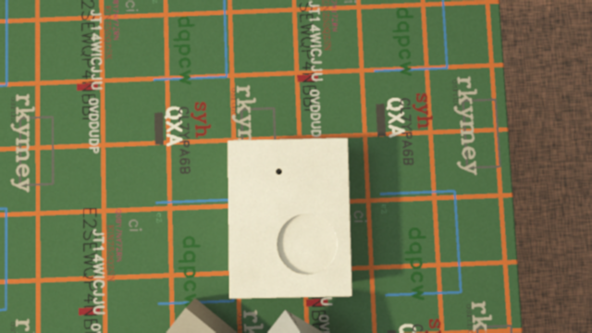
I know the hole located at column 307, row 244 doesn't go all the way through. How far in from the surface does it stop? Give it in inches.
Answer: 0.2
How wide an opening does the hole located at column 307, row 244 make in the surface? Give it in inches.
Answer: 1.7
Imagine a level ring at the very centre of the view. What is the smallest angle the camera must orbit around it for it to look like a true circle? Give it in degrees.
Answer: 4
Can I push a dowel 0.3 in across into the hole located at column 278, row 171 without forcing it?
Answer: No
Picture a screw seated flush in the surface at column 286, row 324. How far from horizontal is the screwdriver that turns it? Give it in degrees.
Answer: 30
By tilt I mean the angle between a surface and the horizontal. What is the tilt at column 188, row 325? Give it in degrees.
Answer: 0
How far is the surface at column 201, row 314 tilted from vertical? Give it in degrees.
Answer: 1
